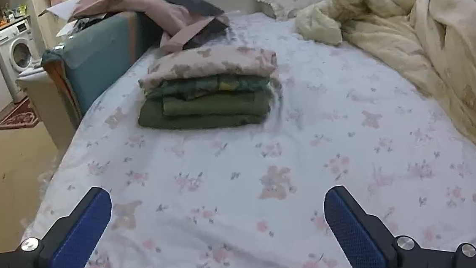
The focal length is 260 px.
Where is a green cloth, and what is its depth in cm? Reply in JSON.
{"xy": [189, 88], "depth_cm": 57.7}
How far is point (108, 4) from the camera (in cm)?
96.6
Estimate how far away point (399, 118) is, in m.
0.477
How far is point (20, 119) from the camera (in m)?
1.826
